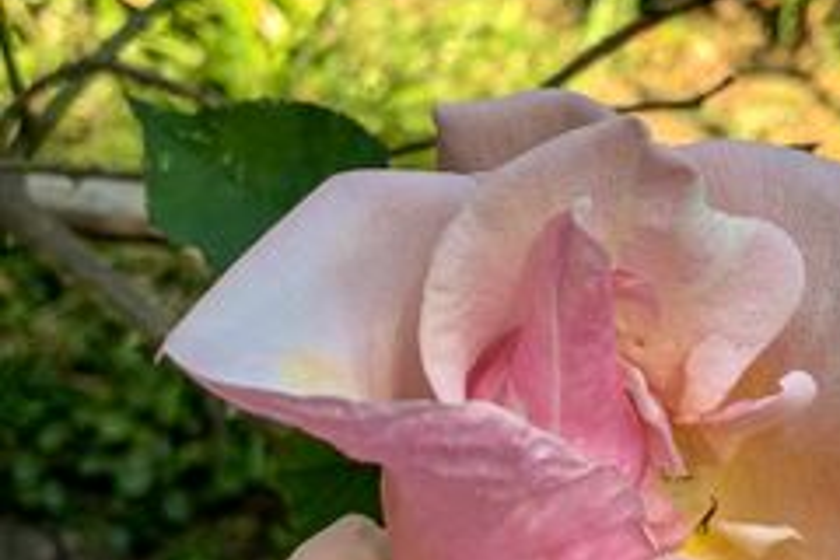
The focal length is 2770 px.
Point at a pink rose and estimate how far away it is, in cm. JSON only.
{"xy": [635, 537], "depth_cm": 30.2}
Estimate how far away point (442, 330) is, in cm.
30.1
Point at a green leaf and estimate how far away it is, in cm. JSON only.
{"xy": [243, 169], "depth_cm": 39.1}
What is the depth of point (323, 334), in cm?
29.5
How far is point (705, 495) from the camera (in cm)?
32.1
